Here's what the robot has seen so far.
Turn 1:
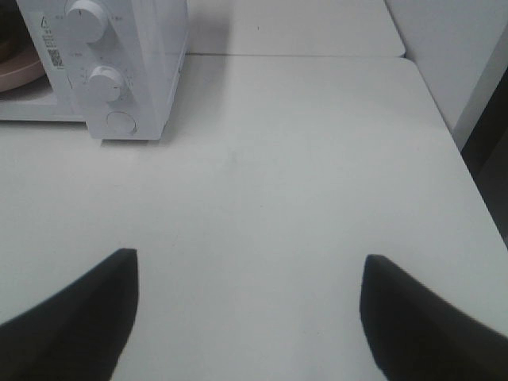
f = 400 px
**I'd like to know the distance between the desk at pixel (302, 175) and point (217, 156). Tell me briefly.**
~11.4 cm

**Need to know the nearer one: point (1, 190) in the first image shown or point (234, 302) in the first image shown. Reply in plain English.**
Point (234, 302) in the first image shown, by the look of it.

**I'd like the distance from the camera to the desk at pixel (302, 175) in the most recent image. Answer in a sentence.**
It's 49.7 cm away.

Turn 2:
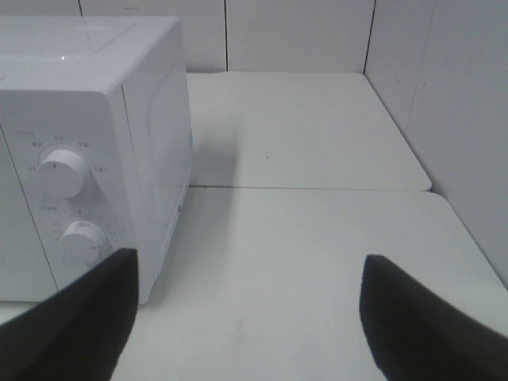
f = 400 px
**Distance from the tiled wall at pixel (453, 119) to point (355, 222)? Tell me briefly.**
Roughly 21.6 cm.

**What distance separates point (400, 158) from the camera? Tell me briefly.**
Maybe 69.0 cm.

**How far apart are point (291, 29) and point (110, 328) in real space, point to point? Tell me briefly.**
roughly 103.9 cm

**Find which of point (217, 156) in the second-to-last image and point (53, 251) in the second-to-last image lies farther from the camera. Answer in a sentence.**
Point (217, 156) in the second-to-last image sits farther back.

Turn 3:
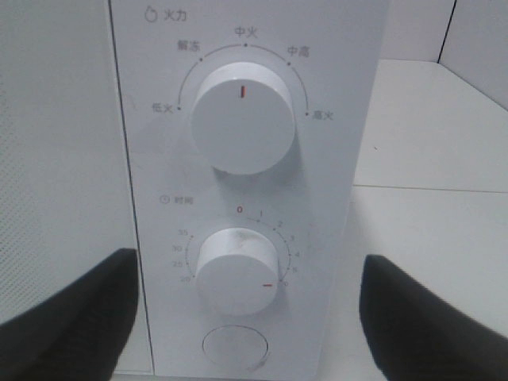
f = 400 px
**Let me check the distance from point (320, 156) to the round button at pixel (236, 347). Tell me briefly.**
About 12.1 cm, straight-line.

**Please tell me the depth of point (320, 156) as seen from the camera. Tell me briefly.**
Somewhere near 15.8 cm.

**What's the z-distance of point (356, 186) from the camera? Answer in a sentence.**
The camera is 44.7 cm from point (356, 186).

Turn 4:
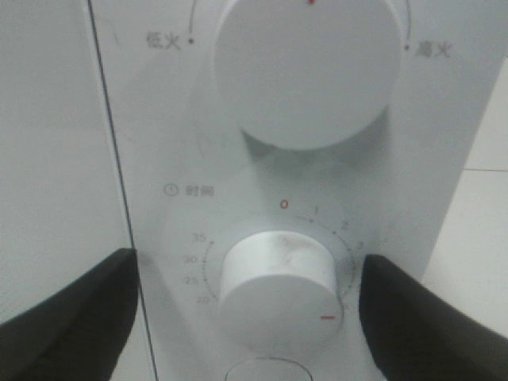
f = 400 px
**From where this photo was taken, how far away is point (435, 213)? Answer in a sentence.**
It's roughly 11.3 cm from the lens.

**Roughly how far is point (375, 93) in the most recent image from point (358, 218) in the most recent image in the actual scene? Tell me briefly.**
Roughly 4.6 cm.

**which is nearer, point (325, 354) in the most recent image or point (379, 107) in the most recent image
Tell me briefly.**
Going with point (379, 107) in the most recent image.

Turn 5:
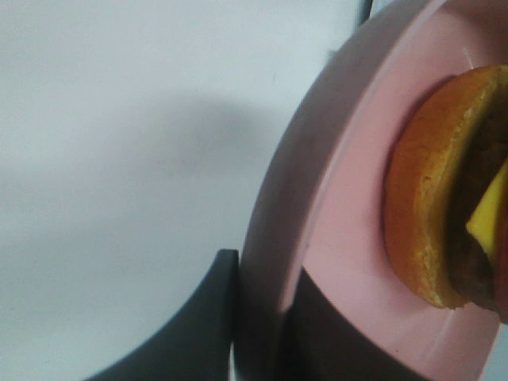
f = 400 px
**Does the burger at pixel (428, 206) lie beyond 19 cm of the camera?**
no

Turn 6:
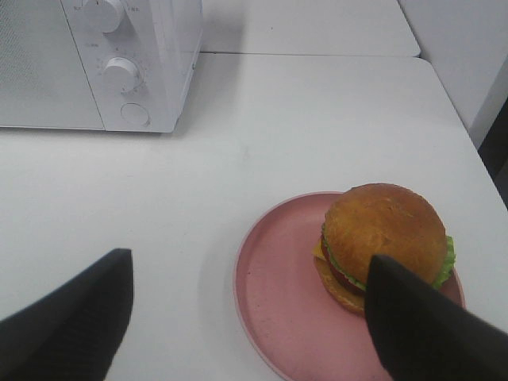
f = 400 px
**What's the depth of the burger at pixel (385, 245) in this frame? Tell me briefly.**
30.8 cm.

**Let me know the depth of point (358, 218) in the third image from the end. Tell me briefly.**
About 11.4 cm.

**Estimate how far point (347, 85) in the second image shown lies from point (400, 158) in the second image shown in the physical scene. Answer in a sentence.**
I get 36.1 cm.

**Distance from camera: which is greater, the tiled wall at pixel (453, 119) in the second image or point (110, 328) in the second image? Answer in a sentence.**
The tiled wall at pixel (453, 119) in the second image is further away.

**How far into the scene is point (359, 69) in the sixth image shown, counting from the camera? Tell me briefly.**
Looks like 64.9 cm.

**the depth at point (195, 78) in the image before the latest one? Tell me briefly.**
Estimated at 30.2 cm.

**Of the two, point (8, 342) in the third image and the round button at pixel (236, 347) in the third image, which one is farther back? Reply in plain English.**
Looks like the round button at pixel (236, 347) in the third image.

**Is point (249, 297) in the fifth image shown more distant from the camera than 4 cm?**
yes

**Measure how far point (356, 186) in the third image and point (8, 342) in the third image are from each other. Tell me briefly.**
41.1 cm

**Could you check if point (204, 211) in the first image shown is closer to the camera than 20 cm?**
no

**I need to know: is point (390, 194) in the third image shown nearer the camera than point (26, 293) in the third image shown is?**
no

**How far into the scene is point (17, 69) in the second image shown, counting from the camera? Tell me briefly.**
Depth: 33.8 cm.

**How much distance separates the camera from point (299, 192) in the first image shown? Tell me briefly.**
Estimated at 47.6 cm.

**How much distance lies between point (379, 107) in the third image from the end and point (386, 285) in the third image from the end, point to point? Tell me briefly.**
Looks like 5.1 cm.

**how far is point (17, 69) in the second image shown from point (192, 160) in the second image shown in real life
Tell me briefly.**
Straight line: 31.5 cm.

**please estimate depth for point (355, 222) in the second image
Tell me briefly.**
Looks like 54.7 cm.

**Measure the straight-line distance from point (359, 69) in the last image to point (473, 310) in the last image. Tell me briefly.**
Just about 41.1 cm.

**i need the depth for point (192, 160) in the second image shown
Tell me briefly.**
About 62.9 cm.

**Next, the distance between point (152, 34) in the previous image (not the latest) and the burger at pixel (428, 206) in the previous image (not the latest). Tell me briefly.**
21.7 cm

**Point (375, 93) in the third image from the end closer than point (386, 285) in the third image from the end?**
yes

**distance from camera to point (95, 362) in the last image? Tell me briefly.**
Close to 9.1 cm.

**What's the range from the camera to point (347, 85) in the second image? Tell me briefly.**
About 99.2 cm.

